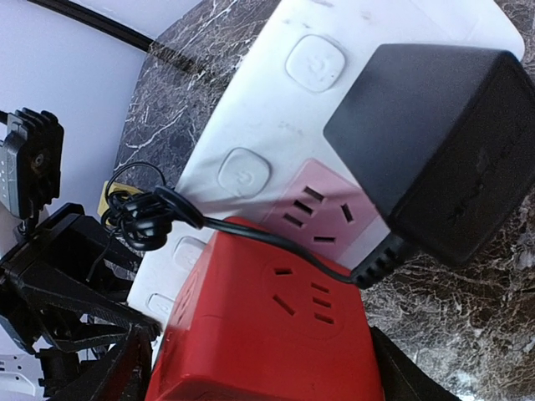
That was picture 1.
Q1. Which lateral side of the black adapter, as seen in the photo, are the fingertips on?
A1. left

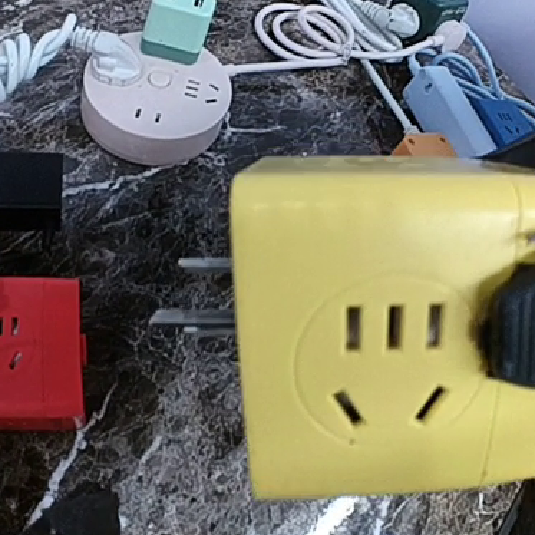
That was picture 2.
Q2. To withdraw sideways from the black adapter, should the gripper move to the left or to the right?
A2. right

